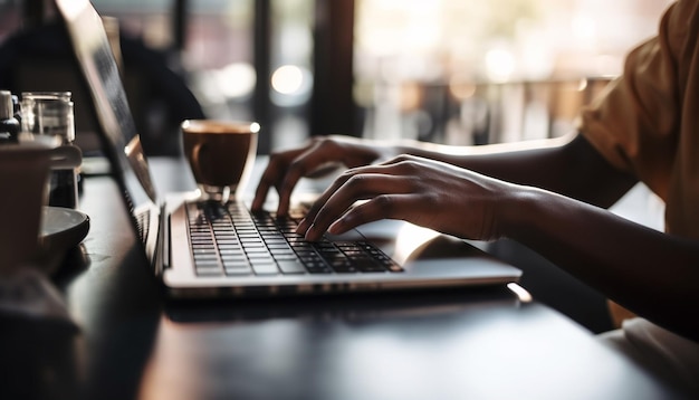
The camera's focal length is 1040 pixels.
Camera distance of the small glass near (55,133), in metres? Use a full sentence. From where the picture was taken, the small glass near (55,133) is about 0.885 m away.
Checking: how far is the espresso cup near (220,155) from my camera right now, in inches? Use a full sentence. Measured from the camera, the espresso cup near (220,155) is 41.3 in away.
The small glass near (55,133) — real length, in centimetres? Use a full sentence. Taking its longest dimension, the small glass near (55,133) measures about 10.0 cm.
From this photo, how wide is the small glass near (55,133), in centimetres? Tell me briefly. Measured across, the small glass near (55,133) comes to 4.5 cm.
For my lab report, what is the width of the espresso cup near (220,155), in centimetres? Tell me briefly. In reality, the espresso cup near (220,155) is 8.2 cm wide.
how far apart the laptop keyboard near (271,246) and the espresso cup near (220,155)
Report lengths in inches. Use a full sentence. The segment joining the laptop keyboard near (271,246) and the espresso cup near (220,155) has a length of 10.7 in.
